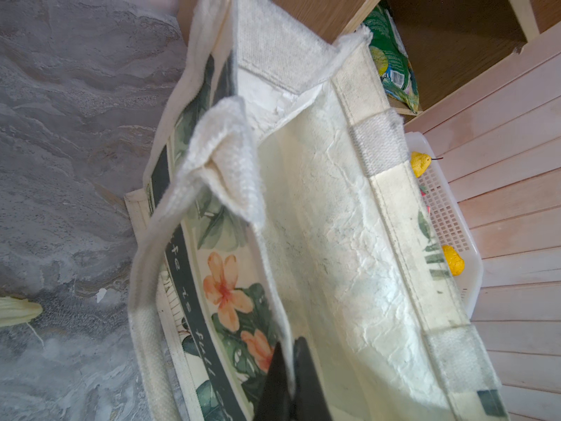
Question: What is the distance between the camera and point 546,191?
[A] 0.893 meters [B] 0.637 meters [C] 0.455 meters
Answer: [C]

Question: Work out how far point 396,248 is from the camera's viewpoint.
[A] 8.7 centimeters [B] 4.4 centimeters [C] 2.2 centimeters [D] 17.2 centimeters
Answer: [D]

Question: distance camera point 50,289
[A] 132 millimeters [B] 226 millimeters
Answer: [B]

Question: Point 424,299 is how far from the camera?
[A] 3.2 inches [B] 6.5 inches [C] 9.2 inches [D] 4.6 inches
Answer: [B]

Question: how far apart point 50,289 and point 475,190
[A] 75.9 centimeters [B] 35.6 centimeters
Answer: [A]

